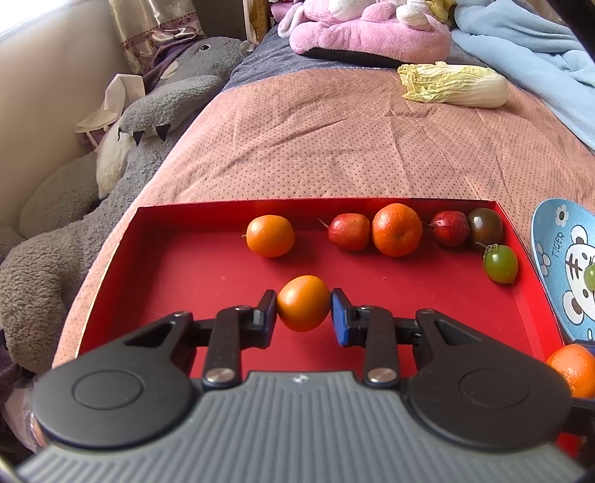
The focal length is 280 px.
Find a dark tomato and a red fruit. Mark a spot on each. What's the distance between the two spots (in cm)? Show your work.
Dark tomato: pixel (485, 225), depth ≈ 19.6 cm
Red fruit: pixel (350, 231), depth ≈ 20.4 cm
Gap across the image ≈ 12.0 cm
Depth gap = 20.4 − 19.6 = 0.8 cm
Distance = √(gap across the image² + depth gap²) = √(12.0² + 0.8²) = 12.0 cm
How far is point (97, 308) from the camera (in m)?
0.154
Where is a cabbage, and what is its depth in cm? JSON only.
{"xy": [454, 86], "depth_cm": 36.2}
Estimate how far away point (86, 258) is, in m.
0.506
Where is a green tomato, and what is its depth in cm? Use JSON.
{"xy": [500, 264], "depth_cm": 17.7}
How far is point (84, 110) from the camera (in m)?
0.844
